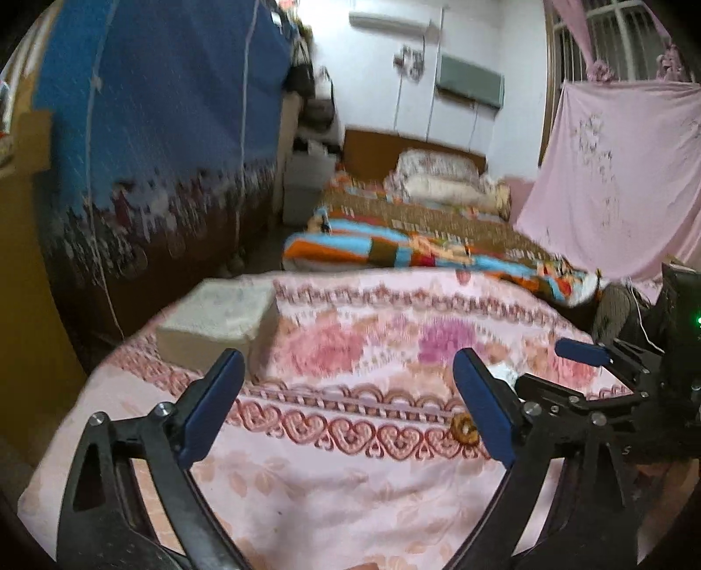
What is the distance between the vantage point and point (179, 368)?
0.18 metres

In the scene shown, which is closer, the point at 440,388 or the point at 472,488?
the point at 472,488

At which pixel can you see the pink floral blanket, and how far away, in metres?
[350,482], 0.122 metres

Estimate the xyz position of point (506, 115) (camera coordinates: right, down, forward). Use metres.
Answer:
(1.531, -1.557, 1.874)

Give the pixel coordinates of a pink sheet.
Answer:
(621,175)

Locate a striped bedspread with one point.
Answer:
(416, 250)

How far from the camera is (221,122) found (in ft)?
2.68

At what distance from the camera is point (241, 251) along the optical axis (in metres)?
1.31

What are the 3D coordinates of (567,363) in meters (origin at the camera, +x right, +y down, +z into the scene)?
(0.257, 0.097, 0.222)

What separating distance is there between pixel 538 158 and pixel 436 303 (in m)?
2.02

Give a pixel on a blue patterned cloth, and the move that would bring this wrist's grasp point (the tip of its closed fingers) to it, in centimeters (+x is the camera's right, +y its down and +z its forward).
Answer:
(166, 109), offset (-49.3, -50.2, 37.7)

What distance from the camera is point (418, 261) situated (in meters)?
0.68

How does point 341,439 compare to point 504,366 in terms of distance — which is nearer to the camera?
point 341,439

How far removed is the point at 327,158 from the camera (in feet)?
6.59

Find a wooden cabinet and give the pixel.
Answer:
[26, 245]

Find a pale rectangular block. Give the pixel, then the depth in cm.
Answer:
[218,316], 21.3 cm

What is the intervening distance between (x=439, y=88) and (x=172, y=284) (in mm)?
2690

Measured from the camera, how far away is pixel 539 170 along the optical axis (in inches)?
56.42

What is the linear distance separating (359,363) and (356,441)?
7.6cm

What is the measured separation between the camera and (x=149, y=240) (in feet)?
1.93

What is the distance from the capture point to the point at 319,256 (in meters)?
0.61

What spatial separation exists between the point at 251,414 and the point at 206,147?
92.2 cm

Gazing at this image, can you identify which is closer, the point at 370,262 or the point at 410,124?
the point at 370,262
